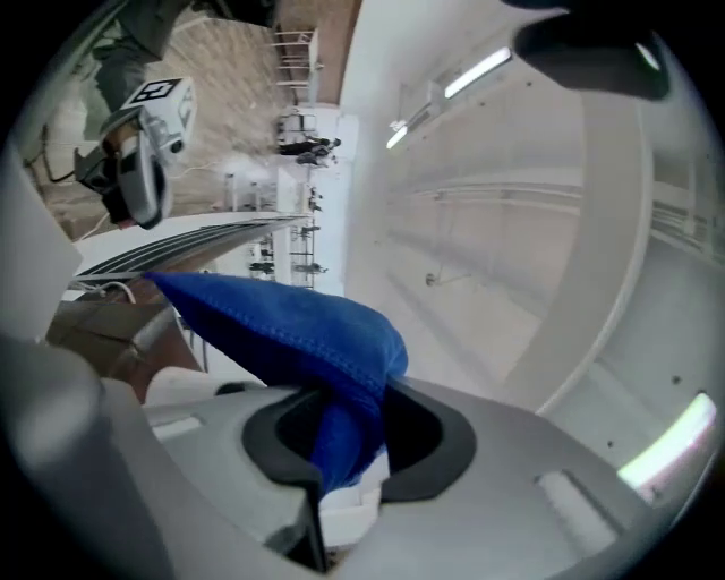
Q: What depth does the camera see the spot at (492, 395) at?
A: Approximately 180 cm.
